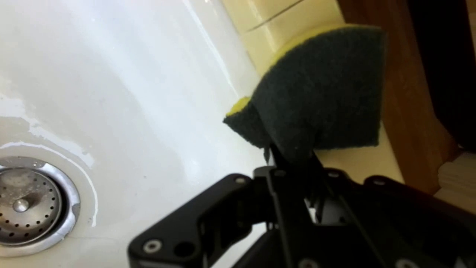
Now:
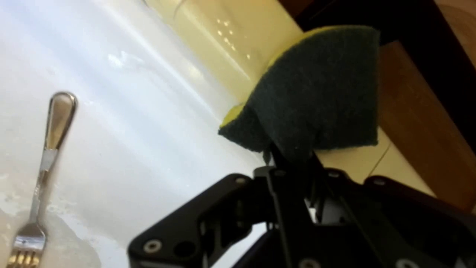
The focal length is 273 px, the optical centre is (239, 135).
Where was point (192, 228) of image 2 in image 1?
on the gripper
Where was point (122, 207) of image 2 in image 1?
[28, 47]
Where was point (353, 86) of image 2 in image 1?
moved
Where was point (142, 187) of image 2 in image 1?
[57, 30]
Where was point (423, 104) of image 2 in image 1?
[407, 96]
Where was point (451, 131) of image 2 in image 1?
[424, 131]
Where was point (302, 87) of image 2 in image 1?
moved
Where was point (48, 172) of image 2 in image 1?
out of view
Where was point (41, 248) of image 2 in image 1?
out of view
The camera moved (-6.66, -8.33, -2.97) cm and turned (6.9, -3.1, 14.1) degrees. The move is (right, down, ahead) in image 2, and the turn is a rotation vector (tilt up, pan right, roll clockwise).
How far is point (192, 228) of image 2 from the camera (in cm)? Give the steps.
Match in image 1: it moves with the camera, so can't triangulate
Depth by eye ≈ 9.1 cm
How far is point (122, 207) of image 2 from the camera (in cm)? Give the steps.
Match in image 1: (28, 47)
Lens distortion: small
Corrected for the turn = (28, 47) rotated by (-6.9, 3.1, -14.1) degrees = (44, 133)
Parallax in x = 44 - 122 = -78 px
Pixels from centre = 44 - 239 = -195 px
Depth = (focal length · move right - pixels from centre · move ahead) / parallax = (273 · (-6.66) - (-195) · (-2.97)) / (-78) = (-1818.18 - 579.15) / (-78) = -2397.33 / (-78) = 30.7 cm
